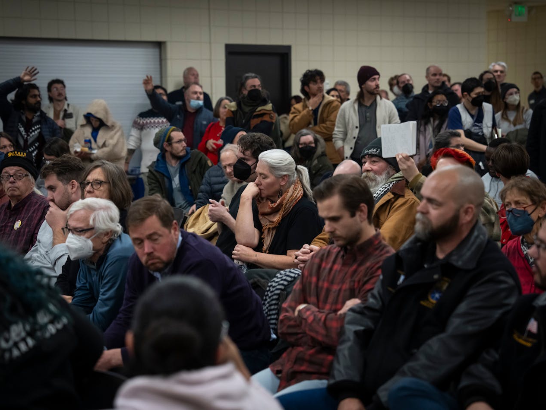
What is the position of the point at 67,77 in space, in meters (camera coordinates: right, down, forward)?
(-2.64, -1.63, 8.86)

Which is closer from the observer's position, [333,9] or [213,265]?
[213,265]

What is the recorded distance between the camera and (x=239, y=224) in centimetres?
403

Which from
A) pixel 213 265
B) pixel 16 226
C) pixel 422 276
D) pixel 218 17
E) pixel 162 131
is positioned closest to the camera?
pixel 422 276

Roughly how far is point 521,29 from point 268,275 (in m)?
11.1

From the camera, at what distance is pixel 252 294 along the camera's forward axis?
300cm

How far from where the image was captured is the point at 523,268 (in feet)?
10.6

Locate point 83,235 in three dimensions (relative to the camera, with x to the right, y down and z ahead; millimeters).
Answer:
(-916, 148, 3331)

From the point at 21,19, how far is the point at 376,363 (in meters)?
7.45

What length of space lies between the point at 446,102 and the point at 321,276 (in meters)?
5.02

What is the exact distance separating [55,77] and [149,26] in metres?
1.38

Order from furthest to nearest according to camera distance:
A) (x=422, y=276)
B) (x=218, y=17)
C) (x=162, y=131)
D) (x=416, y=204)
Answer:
1. (x=218, y=17)
2. (x=162, y=131)
3. (x=416, y=204)
4. (x=422, y=276)

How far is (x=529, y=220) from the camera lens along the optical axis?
3271 millimetres

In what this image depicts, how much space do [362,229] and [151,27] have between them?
7081 millimetres

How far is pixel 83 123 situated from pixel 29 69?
31.6 inches

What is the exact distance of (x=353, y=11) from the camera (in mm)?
10275

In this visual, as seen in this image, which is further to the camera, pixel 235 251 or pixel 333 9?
pixel 333 9

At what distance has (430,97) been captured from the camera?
288 inches

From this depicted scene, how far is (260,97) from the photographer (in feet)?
22.3

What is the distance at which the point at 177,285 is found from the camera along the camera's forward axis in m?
1.49

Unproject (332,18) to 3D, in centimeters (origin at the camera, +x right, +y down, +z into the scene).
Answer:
(88, -273, 1013)

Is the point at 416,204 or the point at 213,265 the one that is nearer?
the point at 213,265

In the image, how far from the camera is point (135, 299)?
9.86ft
